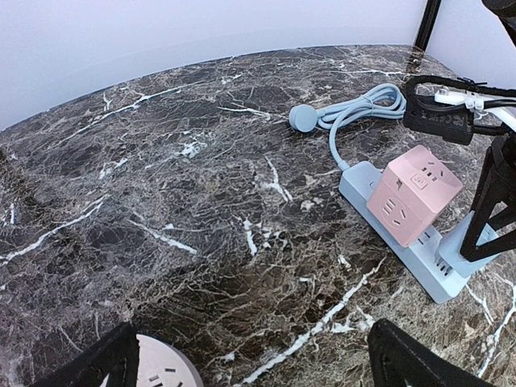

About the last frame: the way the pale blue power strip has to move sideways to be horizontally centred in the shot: left.
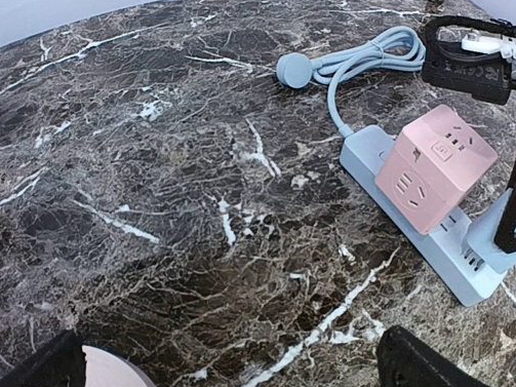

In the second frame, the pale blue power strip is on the right.
